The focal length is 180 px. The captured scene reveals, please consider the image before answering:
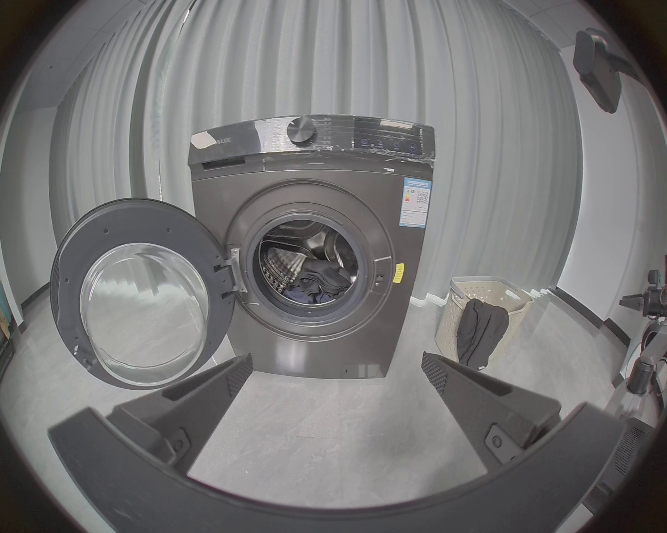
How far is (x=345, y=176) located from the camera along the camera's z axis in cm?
35.9

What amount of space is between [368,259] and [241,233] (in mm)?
328

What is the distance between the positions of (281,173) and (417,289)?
1097 millimetres

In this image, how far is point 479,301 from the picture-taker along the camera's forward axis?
52.4 cm

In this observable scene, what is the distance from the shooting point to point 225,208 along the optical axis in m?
0.392

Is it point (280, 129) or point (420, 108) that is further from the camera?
point (420, 108)

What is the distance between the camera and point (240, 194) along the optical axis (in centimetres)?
37.8

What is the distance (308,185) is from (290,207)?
0.220 feet

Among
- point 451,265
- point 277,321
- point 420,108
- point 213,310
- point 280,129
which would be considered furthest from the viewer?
point 451,265

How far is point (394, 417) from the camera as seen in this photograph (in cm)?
49.2

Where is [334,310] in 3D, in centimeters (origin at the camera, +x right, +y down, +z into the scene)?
(0.3, 13.1, 52.2)

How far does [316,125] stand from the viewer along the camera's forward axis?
0.318 m

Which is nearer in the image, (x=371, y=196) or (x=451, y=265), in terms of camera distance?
(x=371, y=196)

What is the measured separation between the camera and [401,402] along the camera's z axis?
1.783ft

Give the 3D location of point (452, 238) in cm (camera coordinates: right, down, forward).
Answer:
(74.6, -17.0, 100.3)

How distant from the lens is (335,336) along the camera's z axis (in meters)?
0.538

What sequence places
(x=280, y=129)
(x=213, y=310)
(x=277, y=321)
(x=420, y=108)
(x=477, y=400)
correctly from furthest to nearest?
1. (x=420, y=108)
2. (x=277, y=321)
3. (x=213, y=310)
4. (x=280, y=129)
5. (x=477, y=400)

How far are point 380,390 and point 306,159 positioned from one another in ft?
2.570

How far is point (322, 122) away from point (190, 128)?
0.998 m

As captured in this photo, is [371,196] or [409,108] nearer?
[371,196]

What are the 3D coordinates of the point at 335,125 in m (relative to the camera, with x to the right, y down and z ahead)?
(0.004, -0.292, 0.318)

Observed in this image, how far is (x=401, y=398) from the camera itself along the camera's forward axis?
55.9 centimetres

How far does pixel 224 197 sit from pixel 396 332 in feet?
2.007
